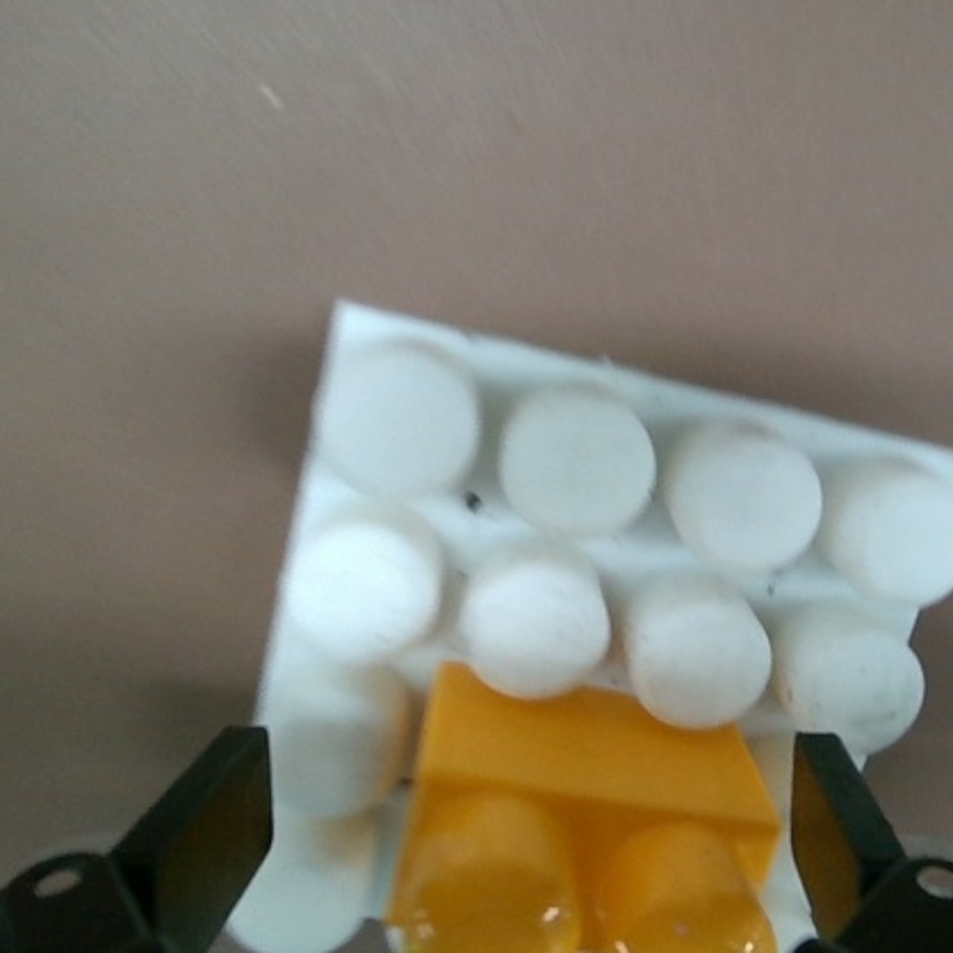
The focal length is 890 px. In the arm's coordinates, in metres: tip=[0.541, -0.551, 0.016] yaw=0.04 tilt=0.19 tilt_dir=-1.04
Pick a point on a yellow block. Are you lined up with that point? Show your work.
Yellow block: at (584, 794)
Going straight down, the gripper lands at: (535, 749)
Offset right in the image ≈ 0.008 m
Offset up in the image ≈ 0.005 m (measured parallel to the ground, though from here the point appears below the landing spot)
Image right, in the arm's axes = (cos(yaw), sin(yaw)) = (cos(0.04), sin(0.04)) = (0.999, 0.040)
Image up, in the arm's axes = (-sin(yaw), cos(yaw)) = (-0.040, 0.999)
Move = offset right · image right + offset up · image up = 0.008 · (0.999, 0.040) + 0.005 · (-0.040, 0.999) = (0.008, 0.005) m
Target = tip + move = (0.541, -0.551) + (0.008, 0.005) = (0.549, -0.546) m
Distance to move = √(0.008² + 0.005²) = 0.009 m
Lined up (within 0.02 m)? 0.009 < 0.02, so yes
